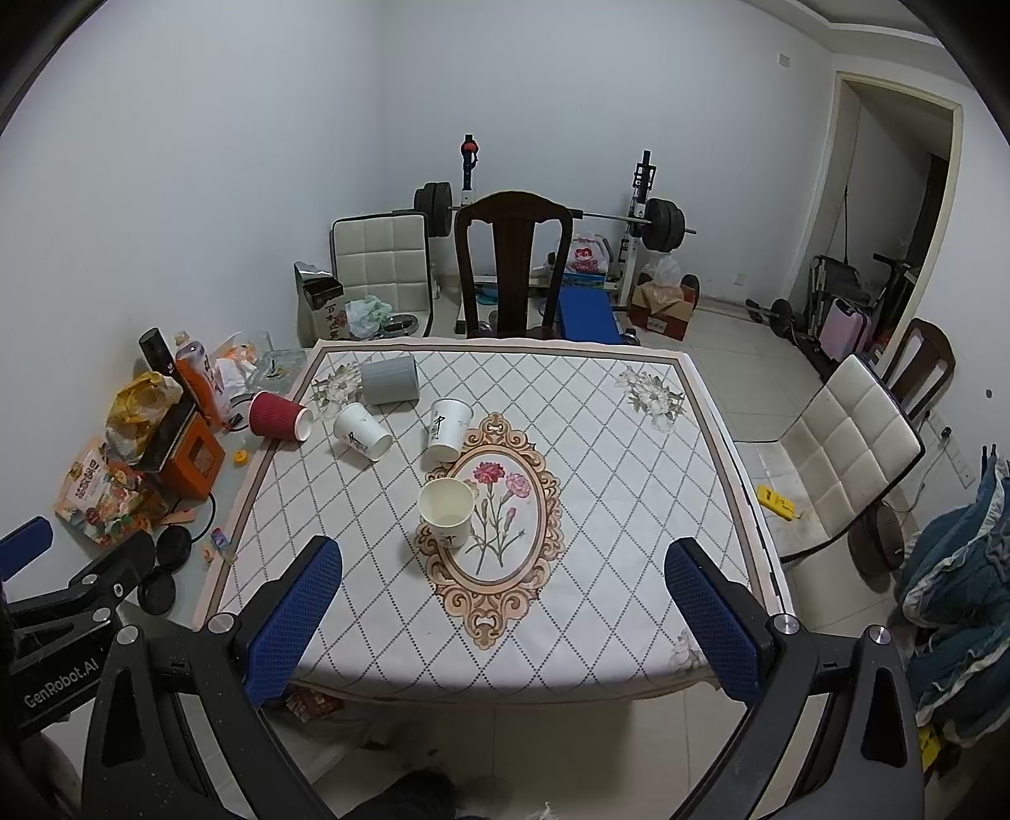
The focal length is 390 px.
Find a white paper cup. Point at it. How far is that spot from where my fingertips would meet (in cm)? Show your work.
Where the fingertips would meet: at (505, 536), depth ≈ 12.9 cm
White paper cup: at (355, 425), depth ≈ 60.7 cm
Ahead = object depth − fingertip depth = 60.7 − 12.9 = 47.8 cm
Right of the fingertips ≈ -24.0 cm
Down from the fingertips ≈ -4.2 cm
Straight-line distance = √(ahead² + right² + down²) = √(47.8² + (-24.0)² + (-4.2)²) = 53.7 cm
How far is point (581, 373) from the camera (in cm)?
80.5
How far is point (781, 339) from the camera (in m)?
2.390
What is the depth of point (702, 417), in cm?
72.3
